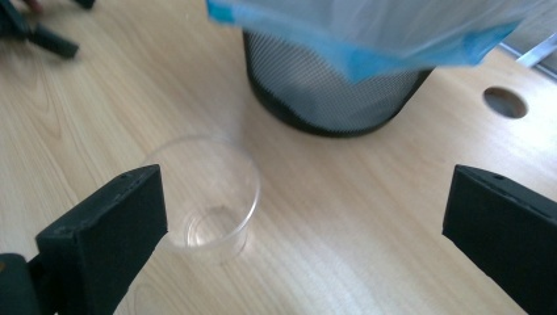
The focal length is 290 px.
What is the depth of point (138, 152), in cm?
27.2
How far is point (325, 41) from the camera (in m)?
0.159
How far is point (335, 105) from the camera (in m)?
0.255
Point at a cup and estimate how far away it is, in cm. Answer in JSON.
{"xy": [206, 197], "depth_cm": 25.3}
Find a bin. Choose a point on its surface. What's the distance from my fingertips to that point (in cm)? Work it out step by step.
Where the fingertips would meet: pixel (300, 173), depth ≈ 11.2 cm
Bin: pixel (327, 84), depth ≈ 23.9 cm
Ahead = object depth − fingertip depth = 23.9 − 11.2 = 12.7 cm
Right of the fingertips ≈ 3.3 cm
Down from the fingertips ≈ -6.7 cm
Straight-line distance = √(ahead² + right² + down²) = √(12.7² + 3.3² + (-6.7)²) = 14.7 cm
